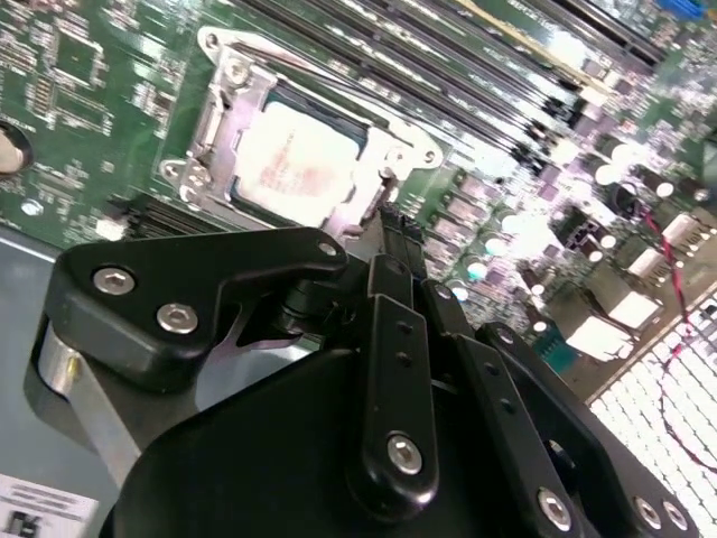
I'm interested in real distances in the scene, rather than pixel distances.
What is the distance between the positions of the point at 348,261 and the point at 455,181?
0.087 metres

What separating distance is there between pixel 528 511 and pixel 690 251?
0.172 m

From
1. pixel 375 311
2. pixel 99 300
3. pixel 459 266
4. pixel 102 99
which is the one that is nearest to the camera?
pixel 99 300

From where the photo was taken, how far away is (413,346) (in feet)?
0.286

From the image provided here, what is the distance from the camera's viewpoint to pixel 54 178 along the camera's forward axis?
0.630 feet

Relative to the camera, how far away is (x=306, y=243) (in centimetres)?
10.9

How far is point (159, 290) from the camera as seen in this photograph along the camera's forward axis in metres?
0.074

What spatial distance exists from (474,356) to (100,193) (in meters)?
0.179

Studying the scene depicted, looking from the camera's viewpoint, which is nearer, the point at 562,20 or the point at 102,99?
the point at 562,20

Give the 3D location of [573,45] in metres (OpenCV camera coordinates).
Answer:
(0.079, -0.081, 0.160)

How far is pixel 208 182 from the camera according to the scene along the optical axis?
0.604 feet

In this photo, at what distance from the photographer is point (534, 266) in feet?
0.681

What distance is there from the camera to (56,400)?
77mm

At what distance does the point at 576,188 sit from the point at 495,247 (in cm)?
4.2

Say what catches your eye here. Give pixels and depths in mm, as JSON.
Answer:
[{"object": "single cpu cover", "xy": [217, 129], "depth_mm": 174}]

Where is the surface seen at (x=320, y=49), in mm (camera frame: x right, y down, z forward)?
(-13, -79, 162)

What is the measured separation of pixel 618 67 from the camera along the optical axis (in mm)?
163

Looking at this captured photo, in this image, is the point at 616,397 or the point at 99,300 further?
the point at 616,397
